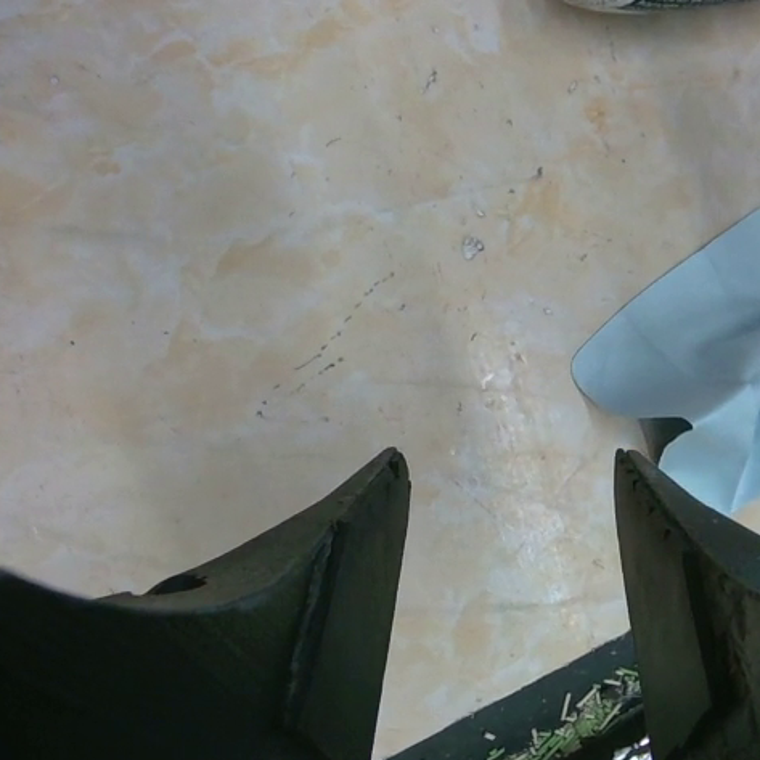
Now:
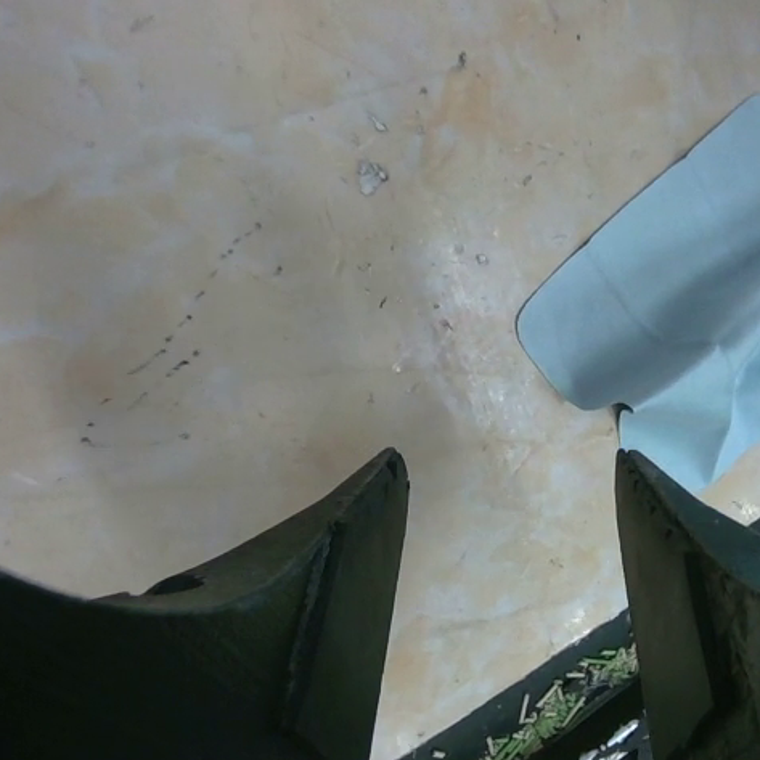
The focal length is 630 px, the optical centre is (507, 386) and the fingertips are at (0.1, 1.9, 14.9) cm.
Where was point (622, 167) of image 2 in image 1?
[656, 252]
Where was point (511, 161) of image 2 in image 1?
[572, 243]
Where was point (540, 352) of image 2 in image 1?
[590, 386]
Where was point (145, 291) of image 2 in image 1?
[312, 313]
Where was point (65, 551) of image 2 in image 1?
[233, 494]
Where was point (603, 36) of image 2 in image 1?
[642, 160]
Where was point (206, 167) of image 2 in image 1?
[362, 233]
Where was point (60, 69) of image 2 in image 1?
[281, 167]
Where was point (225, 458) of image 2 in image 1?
[352, 439]
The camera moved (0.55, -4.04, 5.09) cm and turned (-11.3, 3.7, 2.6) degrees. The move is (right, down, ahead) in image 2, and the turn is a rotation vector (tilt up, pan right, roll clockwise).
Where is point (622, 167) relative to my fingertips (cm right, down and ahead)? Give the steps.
Same point in image 1: (656, 252)
Lens distortion: small
With the camera's turn undone = (656, 252) rotated by (11.3, -3.7, -2.6) degrees = (612, 111)
Parallax in y = 111 − 167 = -56 px
Pixels from centre = 111 − 386 = -275 px
Depth = (focal length × move down − pixels from centre × move ahead) ÷ parallax = (630 × (-4.04) − (-275) × 5.09) ÷ (-56) = (-2545.2 − (-1399.75)) ÷ (-56) = -1145.45 ÷ (-56) = 20.5 cm
Right of the camera = (x − centre x) × depth ÷ focal length = (622 − 507) × 20.5 ÷ 630 = 3.7 cm
Down from the camera = (y − centre y) × depth ÷ focal length = (167 − 386) × 20.5 ÷ 630 = -7.1 cm
Offset = (right, down, depth) − fingertips = (3.7, -7.1, 20.5) − (0.1, 1.9, 14.9) = (3.6, -9.0, 5.6) cm
If I closed now, would that point be between the fingertips? no
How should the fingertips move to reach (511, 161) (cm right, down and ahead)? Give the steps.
Same point in image 1: (572, 243)
Lens distortion: small
With the camera's turn undone = (572, 243) rotated by (11.3, -3.7, -2.6) degrees = (524, 103)
Parallax in y = 103 − 161 = -58 px
Pixels from centre = 103 − 386 = -283 px
Depth = (focal length × move down − pixels from centre × move ahead) ÷ parallax = (630 × (-4.04) − (-283) × 5.09) ÷ (-58) = (-2545.2 − (-1440.47)) ÷ (-58) = -1104.73 ÷ (-58) = 19.0 cm
Right of the camera = (x − centre x) × depth ÷ focal length = (511 − 507) × 19.0 ÷ 630 = 0.1 cm
Down from the camera = (y − centre y) × depth ÷ focal length = (161 − 386) × 19.0 ÷ 630 = -6.8 cm
Offset = (right, down, depth) − fingertips = (0.1, -6.8, 19.0) − (0.1, 1.9, 14.9) = (0.0, -8.7, 4.1) cm
If I closed now, would that point be between the fingertips? no
